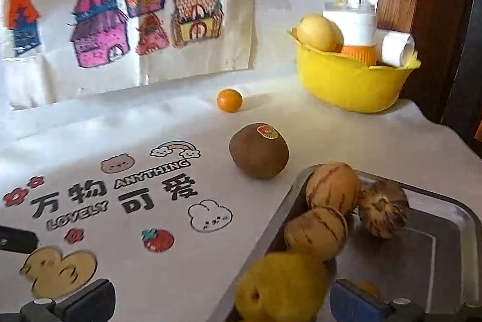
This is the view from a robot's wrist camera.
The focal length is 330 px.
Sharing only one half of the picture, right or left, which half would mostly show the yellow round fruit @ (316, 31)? Right.
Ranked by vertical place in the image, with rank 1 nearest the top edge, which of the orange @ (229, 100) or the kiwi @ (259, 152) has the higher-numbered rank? The kiwi.
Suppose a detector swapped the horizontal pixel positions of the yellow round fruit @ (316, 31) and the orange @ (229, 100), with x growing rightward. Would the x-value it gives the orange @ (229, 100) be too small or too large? Too large.
